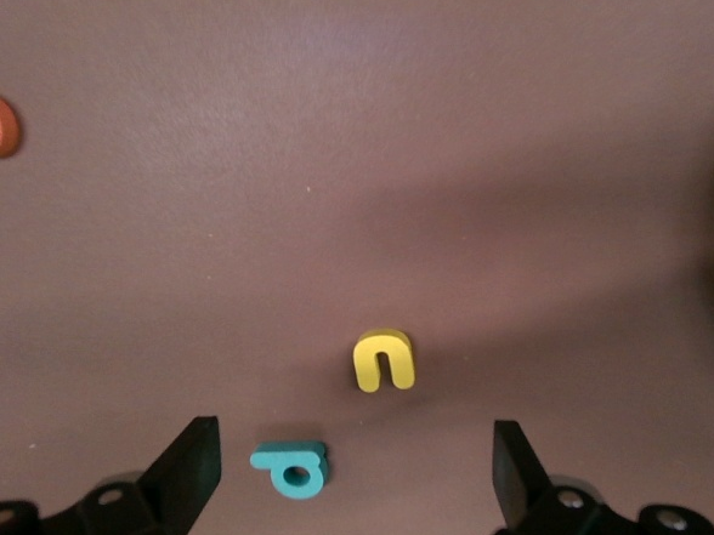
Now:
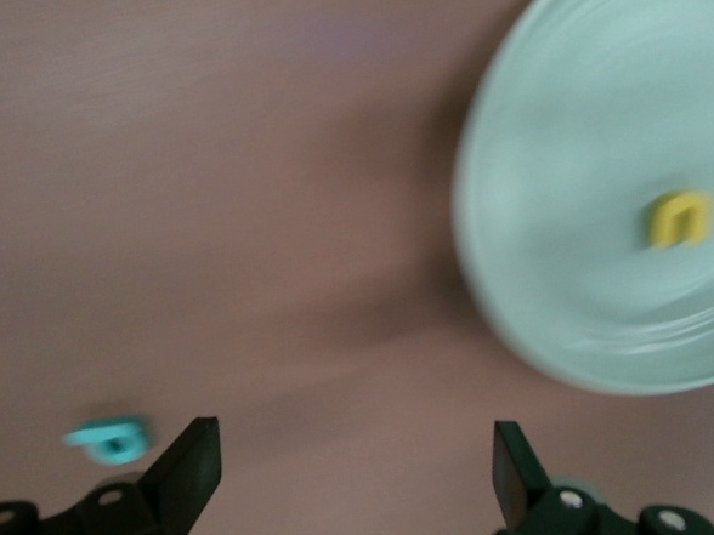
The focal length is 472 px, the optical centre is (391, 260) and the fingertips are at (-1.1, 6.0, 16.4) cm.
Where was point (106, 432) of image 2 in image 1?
[285, 458]
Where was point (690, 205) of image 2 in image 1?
out of view
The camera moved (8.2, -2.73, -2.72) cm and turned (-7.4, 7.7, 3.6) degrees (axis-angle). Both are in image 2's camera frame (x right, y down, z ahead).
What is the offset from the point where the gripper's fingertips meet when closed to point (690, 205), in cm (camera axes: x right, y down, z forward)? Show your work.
Match in image 1: out of view, so can't triangulate
Depth by eye ≈ 20.3 cm
Right of the camera = (x - centre x) × depth / focal length = (690 - 391) × 20.3 / 472 = 12.9 cm
Down from the camera = (y - centre y) × depth / focal length = (205 - 260) × 20.3 / 472 = -2.4 cm
Offset = (right, down, depth) - fingertips = (12.9, -2.4, 20.3) - (-1.1, 6.0, 16.4) = (14.0, -8.4, 3.9) cm
Is that point where the fingertips would close? no
